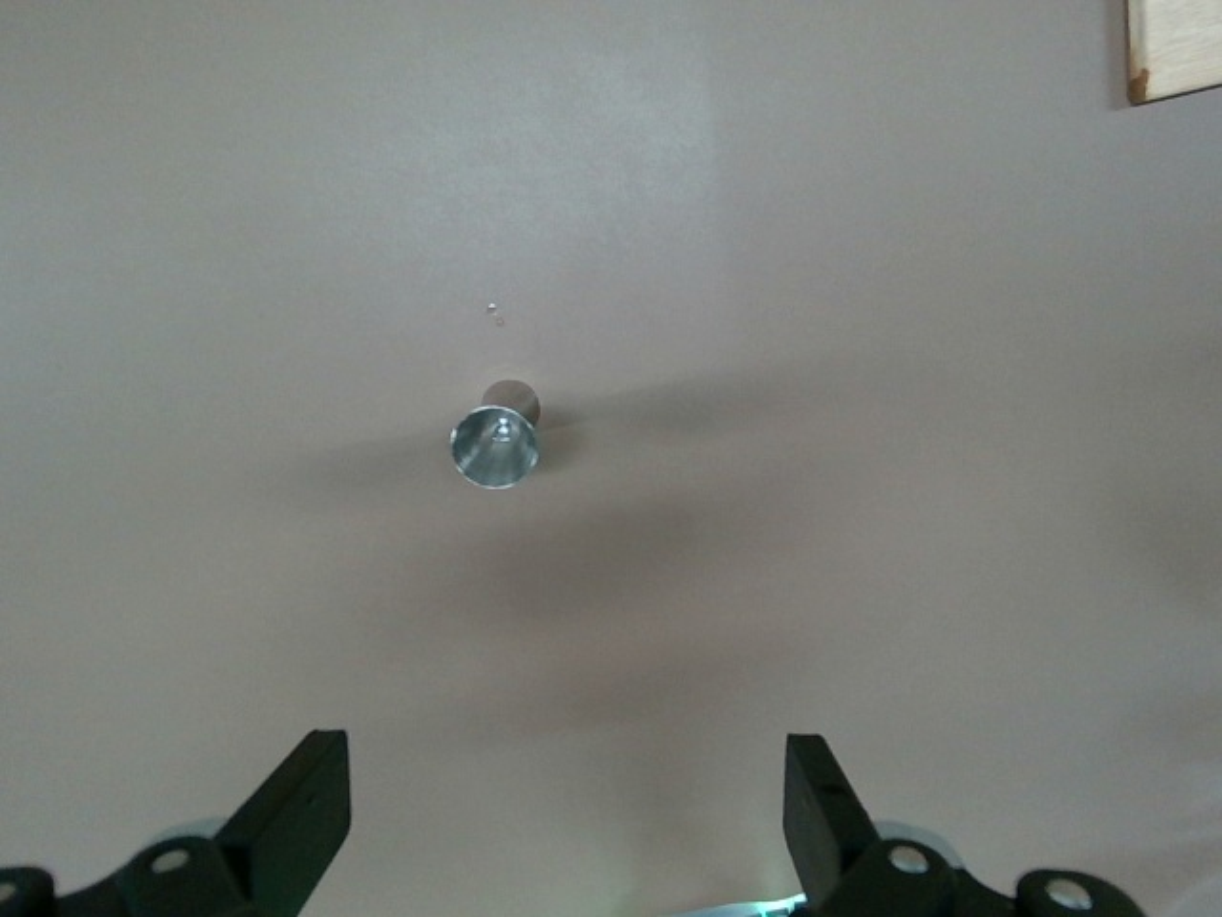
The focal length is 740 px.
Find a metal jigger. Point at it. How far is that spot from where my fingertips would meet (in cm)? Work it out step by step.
Where the fingertips would meet: pixel (571, 746), depth ~ 16.4 cm
Metal jigger: pixel (493, 444), depth ~ 41.6 cm
Ahead = object depth - fingertip depth = 41.6 - 16.4 = 25.2 cm
Right of the fingertips ~ -5.9 cm
Down from the fingertips ~ -7.5 cm
Straight-line distance = sqrt(ahead**2 + right**2 + down**2) = sqrt(25.2**2 + (-5.9)**2 + (-7.5)**2) = 26.9 cm
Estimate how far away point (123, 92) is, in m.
0.459
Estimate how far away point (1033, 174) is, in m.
0.499
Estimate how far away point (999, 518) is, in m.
0.564
